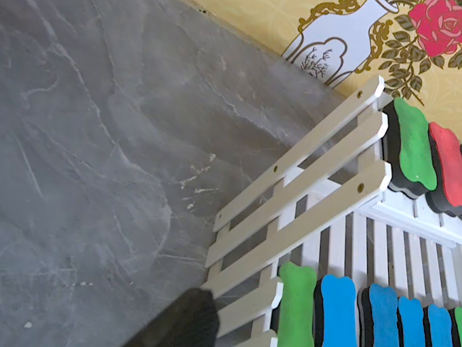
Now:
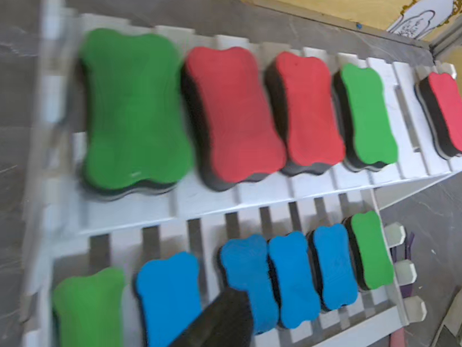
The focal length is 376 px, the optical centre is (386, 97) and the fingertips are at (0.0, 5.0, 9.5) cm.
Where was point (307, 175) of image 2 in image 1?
out of view
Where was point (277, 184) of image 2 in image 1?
[460, 225]
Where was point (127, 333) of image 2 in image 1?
[312, 321]
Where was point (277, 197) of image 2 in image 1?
[459, 235]
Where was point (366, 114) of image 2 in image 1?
out of view
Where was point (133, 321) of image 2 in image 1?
[314, 316]
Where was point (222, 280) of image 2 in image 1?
[367, 314]
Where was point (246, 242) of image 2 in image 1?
[384, 291]
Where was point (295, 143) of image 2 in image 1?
out of view
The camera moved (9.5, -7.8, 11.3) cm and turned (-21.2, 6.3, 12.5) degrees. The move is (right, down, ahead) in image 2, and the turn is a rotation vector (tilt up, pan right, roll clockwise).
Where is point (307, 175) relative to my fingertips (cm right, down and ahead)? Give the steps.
Same point in image 1: out of view, so can't triangulate
Estimated depth ≈ 22.9 cm
Right of the camera ≈ -4.8 cm
Down from the camera ≈ 4.5 cm
From the fingertips = (right, down, depth) - fingertips = (-4.8, 4.5, 22.9) - (0.0, 5.0, 9.5) = (-4.8, -0.5, 13.4) cm
If I closed now, would that point be between the fingertips? no
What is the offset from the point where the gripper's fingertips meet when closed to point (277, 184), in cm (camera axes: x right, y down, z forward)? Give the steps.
Same point in image 1: (460, 225)
Lens distortion: small
Corrected for the turn = (460, 225) rotated by (21.2, -6.3, -12.5) degrees = (425, 68)
Parallax in x = 425 - 277 = 148 px
Pixels from centre = 425 - 386 = 39 px
Depth = (focal length · move right - pixels from centre · move ahead) / parallax = (376 · 9.5 - 39 · 11.3) / 148 = (3572 - 440.7) / 148 = 3131.3 / 148 = 21.2 cm
Right of the camera ≈ -6.1 cm
Down from the camera ≈ 4.6 cm
From the fingertips = (right, down, depth) - fingertips = (-6.1, 4.6, 21.2) - (0.0, 5.0, 9.5) = (-6.1, -0.4, 11.7) cm
If I closed now, would that point be between the fingertips? no
